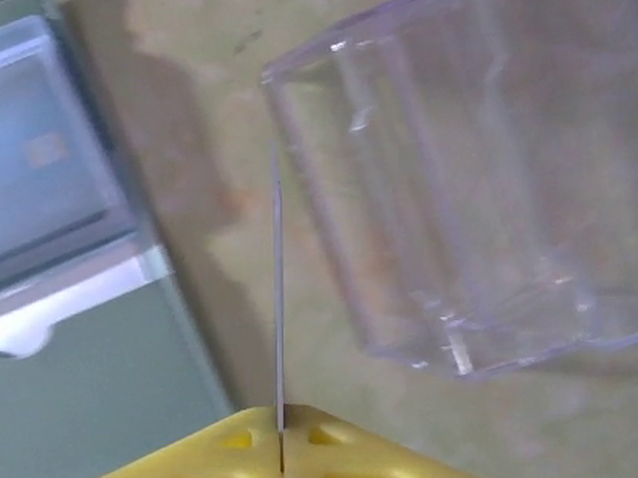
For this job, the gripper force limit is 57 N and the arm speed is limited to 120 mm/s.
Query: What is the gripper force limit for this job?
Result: The gripper force limit is 57 N.
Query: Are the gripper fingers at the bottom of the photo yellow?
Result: Yes, the gripper fingers are yellow.
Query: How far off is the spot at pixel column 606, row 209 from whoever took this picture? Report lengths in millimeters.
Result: Approximately 220 mm.
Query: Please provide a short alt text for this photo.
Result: A thin blade held between yellow gripper fingers points toward a mottled surface, with a clear container on the right and a grey-green object on the left.
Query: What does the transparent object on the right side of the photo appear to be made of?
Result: Clear plastic
